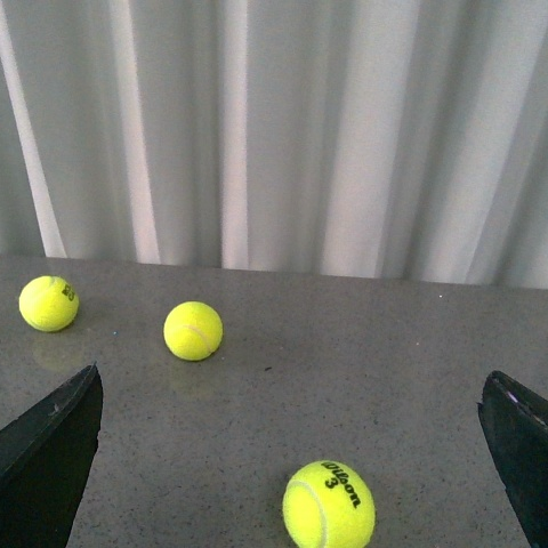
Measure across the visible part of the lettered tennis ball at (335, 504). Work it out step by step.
Actual size ≈ 6.4 cm
Opposite edges: (283, 504), (373, 504)
Size in pixels = 373 - 283 = 90 px
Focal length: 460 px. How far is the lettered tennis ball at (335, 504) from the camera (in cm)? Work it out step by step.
Depth = focal length × actual size / size in pixels = 460 × 6.4 / 90 = 32.7 cm
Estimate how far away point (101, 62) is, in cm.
60.3
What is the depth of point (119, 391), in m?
0.487
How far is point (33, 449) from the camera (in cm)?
7.3
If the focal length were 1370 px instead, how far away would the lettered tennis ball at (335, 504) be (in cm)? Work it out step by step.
Depth = focal length × actual size / size in pixels = 1370 × 6.4 / 90 = 97.4 cm
